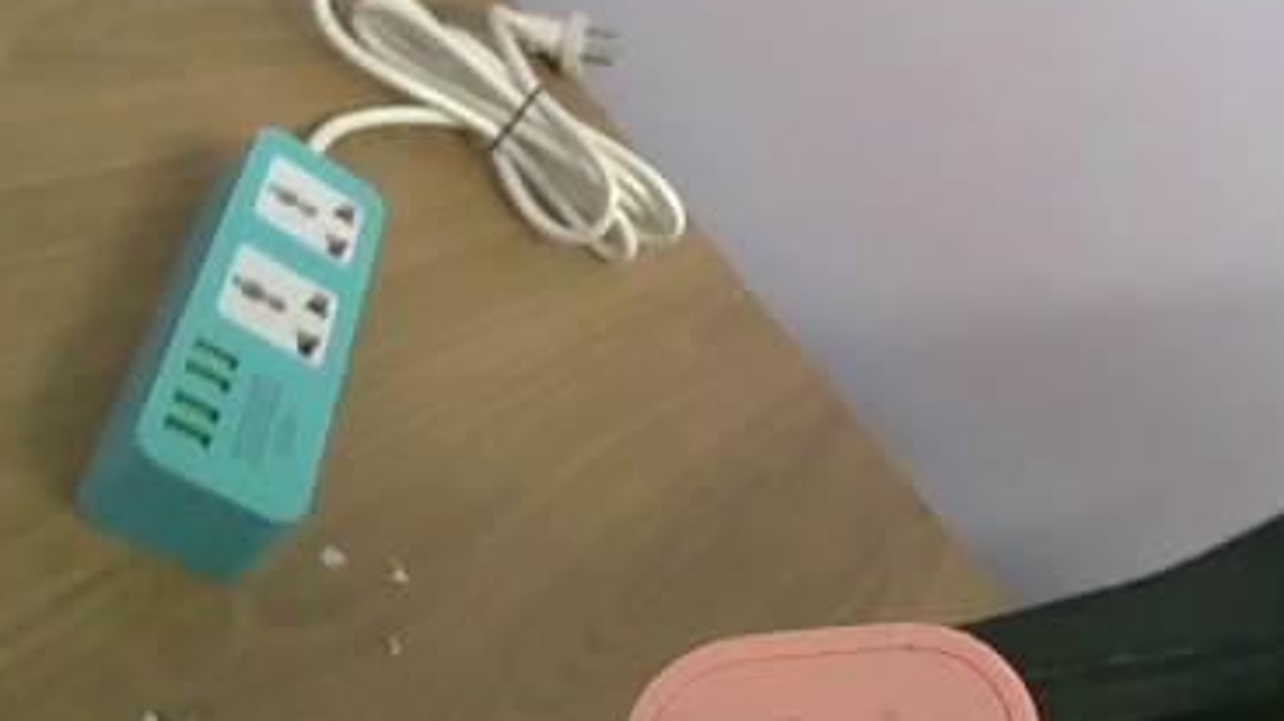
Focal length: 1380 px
- If the image were flipped top to bottom before planning, on which side, left or right, would the teal power strip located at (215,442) appear?
A. right
B. left
- B
- Suppose the robot wants the teal power strip dead centre in its view. Should it rotate the camera right or left?
A. right
B. left
- B
